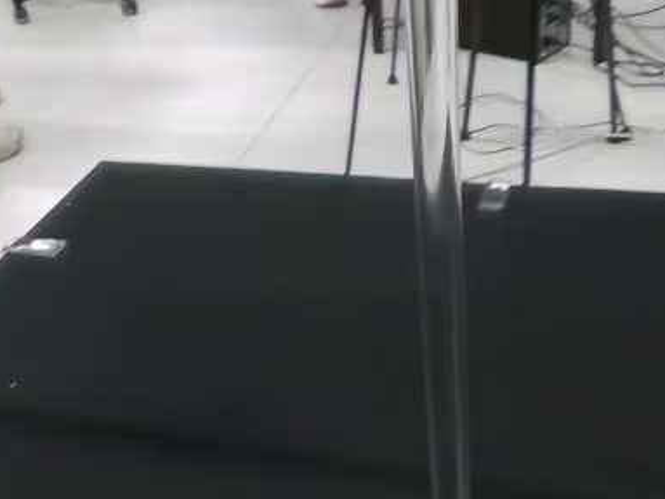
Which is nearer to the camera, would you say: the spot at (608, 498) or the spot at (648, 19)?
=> the spot at (608, 498)
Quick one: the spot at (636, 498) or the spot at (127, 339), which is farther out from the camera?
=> the spot at (127, 339)
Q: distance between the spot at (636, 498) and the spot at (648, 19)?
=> approx. 2916mm
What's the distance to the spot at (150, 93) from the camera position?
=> approx. 2992mm
